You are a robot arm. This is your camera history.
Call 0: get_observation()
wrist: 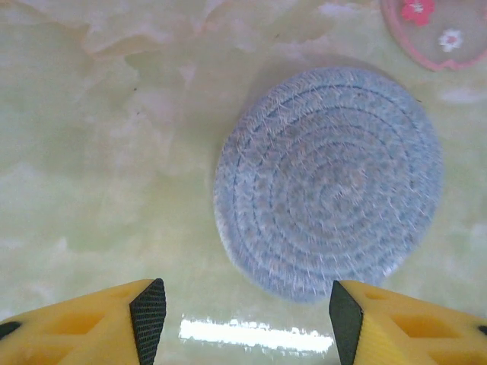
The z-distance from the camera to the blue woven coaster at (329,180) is 13.2cm.
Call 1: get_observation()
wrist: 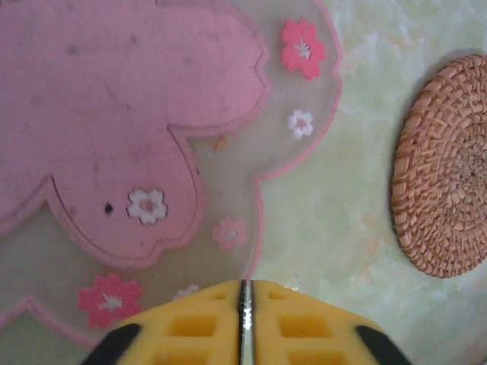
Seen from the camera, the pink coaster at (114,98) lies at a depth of 7.3cm.
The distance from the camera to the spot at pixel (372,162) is 11.8cm.
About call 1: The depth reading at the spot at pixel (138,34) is 7.4cm.
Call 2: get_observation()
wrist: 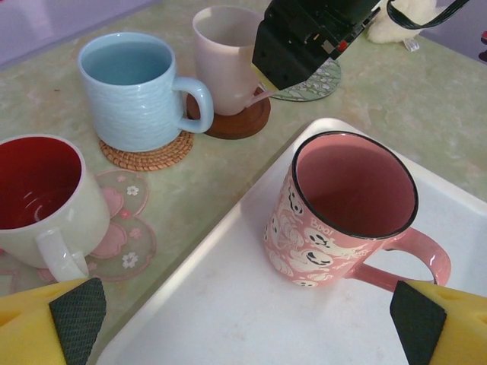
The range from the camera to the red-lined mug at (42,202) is 27.5cm.
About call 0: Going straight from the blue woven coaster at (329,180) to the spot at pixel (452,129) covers 6.7cm.
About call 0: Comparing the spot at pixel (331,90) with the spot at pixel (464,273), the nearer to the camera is the spot at pixel (331,90).
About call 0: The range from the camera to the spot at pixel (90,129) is 12.3cm.
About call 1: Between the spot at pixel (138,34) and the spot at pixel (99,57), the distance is 1.1cm.
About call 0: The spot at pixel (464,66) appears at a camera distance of 13.5cm.
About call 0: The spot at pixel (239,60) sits 12.5cm from the camera.
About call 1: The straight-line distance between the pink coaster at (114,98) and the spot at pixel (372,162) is 9.5cm.
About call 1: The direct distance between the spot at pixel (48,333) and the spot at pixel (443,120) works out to 15.9cm.
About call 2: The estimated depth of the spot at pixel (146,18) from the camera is 49.3cm.
